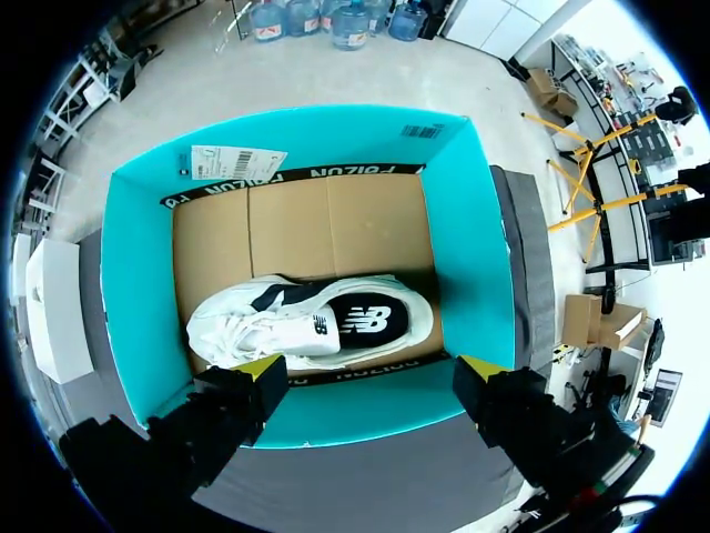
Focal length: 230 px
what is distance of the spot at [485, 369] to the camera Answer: 3.5 inches
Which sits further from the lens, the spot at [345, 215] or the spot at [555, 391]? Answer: The spot at [555, 391]
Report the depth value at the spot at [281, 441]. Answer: 5.7 inches
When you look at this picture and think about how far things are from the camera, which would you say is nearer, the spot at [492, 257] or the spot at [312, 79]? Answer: The spot at [492, 257]
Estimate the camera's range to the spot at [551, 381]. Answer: 52.0 inches
